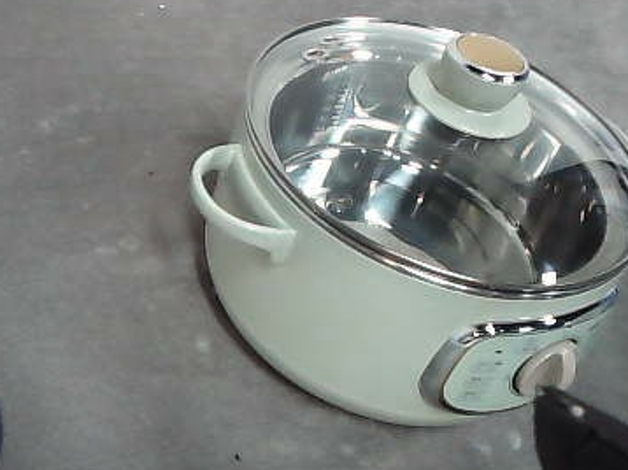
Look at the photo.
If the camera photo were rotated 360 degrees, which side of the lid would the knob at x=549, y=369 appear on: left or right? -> Right
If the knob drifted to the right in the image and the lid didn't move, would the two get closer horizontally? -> No
